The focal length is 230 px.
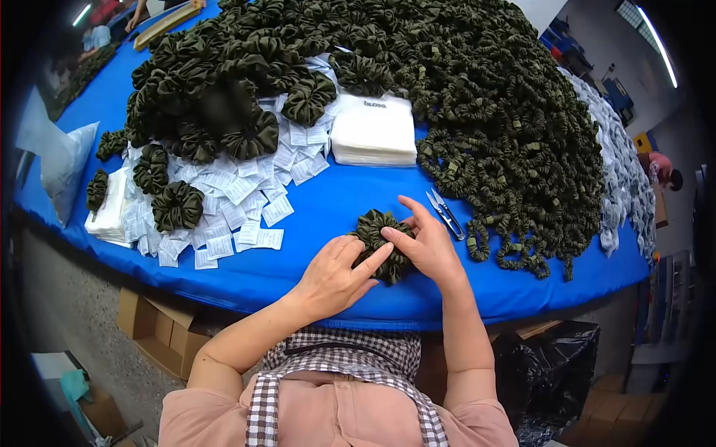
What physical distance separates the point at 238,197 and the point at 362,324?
282mm

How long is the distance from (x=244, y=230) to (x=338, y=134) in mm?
221

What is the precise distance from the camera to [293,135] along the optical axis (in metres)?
0.339

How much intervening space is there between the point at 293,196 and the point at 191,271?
0.227m

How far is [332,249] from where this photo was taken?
0.300 meters

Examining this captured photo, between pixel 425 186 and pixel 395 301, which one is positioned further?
pixel 425 186

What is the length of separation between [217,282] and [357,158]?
31.3 centimetres

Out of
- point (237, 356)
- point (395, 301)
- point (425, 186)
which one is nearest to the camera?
point (237, 356)

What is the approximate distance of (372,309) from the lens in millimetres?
349

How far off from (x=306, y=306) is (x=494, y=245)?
13.30 inches

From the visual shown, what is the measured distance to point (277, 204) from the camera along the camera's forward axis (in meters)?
0.350

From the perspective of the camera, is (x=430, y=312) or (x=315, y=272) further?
(x=430, y=312)

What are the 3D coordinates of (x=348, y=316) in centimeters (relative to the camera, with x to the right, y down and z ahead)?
(-2.0, 14.7, 34.5)

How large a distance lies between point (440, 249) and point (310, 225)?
0.196 meters

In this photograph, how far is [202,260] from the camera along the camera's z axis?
309mm

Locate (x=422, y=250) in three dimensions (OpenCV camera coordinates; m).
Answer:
(0.078, 0.034, 0.282)

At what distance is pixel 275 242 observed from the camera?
0.333 meters

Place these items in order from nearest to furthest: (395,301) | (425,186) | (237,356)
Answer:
(237,356)
(395,301)
(425,186)

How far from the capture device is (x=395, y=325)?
0.365 meters

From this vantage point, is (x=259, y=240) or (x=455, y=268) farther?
(x=259, y=240)

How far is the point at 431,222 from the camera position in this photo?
29.7cm

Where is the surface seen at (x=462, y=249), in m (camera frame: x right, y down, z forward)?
(0.178, 0.044, 0.373)

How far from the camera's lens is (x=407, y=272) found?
34.3cm
